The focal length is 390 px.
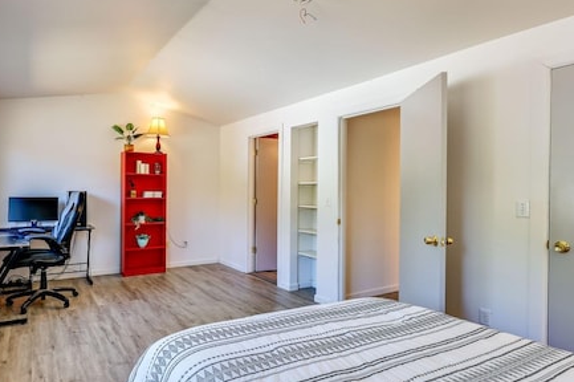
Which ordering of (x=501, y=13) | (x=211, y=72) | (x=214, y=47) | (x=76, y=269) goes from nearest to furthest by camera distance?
(x=501, y=13)
(x=214, y=47)
(x=211, y=72)
(x=76, y=269)

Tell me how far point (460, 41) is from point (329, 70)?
1073 mm

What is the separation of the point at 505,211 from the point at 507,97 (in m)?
0.74

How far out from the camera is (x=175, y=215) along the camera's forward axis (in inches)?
223

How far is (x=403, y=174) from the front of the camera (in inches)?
120

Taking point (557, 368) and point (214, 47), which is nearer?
point (557, 368)

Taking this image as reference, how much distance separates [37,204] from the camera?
4.33 m

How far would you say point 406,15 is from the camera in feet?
8.24

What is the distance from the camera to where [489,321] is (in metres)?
2.83

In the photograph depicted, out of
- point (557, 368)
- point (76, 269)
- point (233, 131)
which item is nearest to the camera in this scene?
point (557, 368)

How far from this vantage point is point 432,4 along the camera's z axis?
2.38 metres

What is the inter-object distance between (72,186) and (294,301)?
10.6ft

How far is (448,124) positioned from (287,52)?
1378mm

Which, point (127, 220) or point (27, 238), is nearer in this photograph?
point (27, 238)

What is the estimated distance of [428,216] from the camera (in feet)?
9.11

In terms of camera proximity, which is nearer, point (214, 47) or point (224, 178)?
point (214, 47)

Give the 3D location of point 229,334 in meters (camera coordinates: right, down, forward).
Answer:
(-0.23, 0.55, 1.50)

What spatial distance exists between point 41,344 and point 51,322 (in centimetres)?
48

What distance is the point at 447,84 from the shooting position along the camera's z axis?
2873 millimetres

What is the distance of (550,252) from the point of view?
8.29ft

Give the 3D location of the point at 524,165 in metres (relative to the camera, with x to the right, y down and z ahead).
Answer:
(1.45, -0.17, 2.62)

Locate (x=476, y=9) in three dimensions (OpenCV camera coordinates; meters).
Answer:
(1.10, -1.07, 2.39)

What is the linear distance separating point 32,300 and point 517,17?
178 inches
